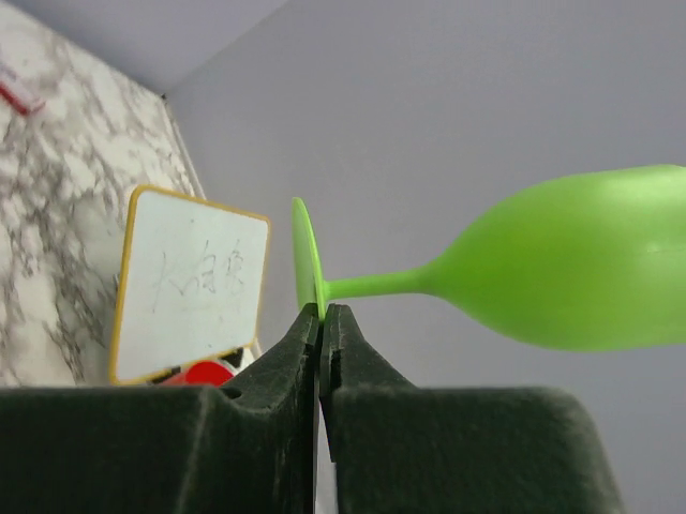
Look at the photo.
<question>How far back from the lens is the spot at pixel x=63, y=139? Answer in millimeters. Just the number.</question>
<answer>555</answer>
<question>Camera-to-spot at pixel x=576, y=34 range? Answer in millimeters. Just the number.</question>
<answer>638</answer>
<question>Estimate how far the spot at pixel x=63, y=139 lies from the spot at pixel x=507, y=141 in the physical scene. Answer in millimeters. Just the number.</question>
<answer>637</answer>
<question>At what distance from the camera does the spot at pixel x=87, y=196 appear? Answer in millimeters. Just the number.</question>
<answer>548</answer>
<question>whats closer to the camera the spot at pixel x=61, y=351 or the spot at pixel x=507, y=141</question>
<answer>spot at pixel x=61, y=351</answer>
<question>Ranking the spot at pixel x=357, y=418 and the spot at pixel x=522, y=275 by distance from the camera, which comes out farther?</question>
<answer>spot at pixel x=522, y=275</answer>
